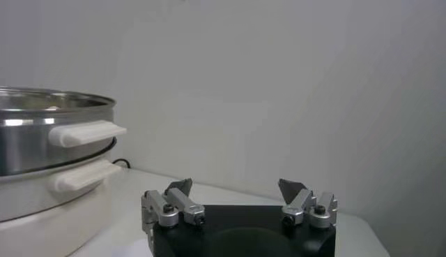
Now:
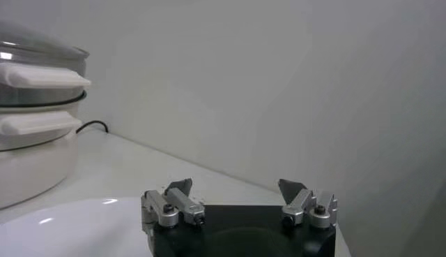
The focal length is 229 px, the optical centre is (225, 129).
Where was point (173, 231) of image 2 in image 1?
on the gripper
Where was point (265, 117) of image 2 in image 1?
[283, 135]
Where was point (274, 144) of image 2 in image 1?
[295, 160]
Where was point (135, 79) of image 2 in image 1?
[151, 115]
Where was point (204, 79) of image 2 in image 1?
[219, 106]
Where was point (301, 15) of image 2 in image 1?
[303, 36]
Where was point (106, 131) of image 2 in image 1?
[129, 167]
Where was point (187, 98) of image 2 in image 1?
[204, 126]
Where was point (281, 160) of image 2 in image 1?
[304, 174]
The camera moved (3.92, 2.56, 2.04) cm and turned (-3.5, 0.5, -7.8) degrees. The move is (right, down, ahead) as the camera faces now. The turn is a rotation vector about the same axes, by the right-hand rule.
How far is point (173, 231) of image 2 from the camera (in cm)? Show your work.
In image 1: it moves with the camera, so can't triangulate
Depth by eye ≈ 13.4 cm
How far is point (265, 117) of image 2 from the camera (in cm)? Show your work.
In image 1: (283, 135)
Lens distortion: small
Corrected for the turn = (283, 135) rotated by (3.5, -0.5, 7.8) degrees = (280, 129)
Parallax in x = 280 - 265 = 15 px
Pixels from centre = 280 - 225 = 55 px
Depth = (focal length * move right - pixels from centre * move ahead) / parallax = (229 * 3.92 - 55 * 2.04) / 15 = (897.68 - 112.2) / 15 = 785.48 / 15 = 52.4 cm
